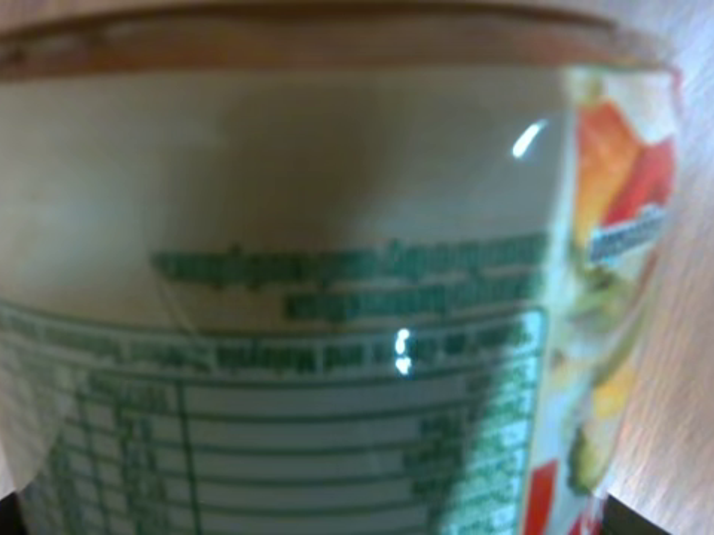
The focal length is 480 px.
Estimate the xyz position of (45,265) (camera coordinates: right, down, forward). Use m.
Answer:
(-0.068, 0.000, 0.099)

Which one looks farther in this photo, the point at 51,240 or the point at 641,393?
the point at 641,393

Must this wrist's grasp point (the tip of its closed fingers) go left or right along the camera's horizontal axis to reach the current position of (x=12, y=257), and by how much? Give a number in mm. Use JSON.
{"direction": "left", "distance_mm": 71}

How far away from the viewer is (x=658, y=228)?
139mm

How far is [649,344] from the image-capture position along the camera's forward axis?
0.144m

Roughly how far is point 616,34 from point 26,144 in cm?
15.2

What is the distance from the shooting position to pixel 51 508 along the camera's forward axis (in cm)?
5.8

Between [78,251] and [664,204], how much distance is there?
14.9 cm

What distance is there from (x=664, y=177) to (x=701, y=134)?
0.049 ft

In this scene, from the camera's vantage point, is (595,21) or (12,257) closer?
(12,257)

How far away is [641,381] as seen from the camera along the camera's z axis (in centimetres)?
14.5

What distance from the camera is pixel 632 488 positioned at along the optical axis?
15.0cm

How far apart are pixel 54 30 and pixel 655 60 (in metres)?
0.160

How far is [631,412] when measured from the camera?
0.146m

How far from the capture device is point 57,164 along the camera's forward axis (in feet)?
0.336

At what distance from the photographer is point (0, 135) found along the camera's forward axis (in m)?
0.109

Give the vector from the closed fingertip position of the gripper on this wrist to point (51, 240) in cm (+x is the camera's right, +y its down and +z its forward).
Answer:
(-5.9, -4.0, 0.5)

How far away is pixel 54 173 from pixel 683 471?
0.623 feet

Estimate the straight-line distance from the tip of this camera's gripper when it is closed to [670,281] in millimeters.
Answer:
111

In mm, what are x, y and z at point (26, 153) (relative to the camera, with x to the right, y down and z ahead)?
(-77, -26, 105)

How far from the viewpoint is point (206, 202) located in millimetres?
93

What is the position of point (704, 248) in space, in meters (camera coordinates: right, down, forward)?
(0.097, -0.005, 0.142)
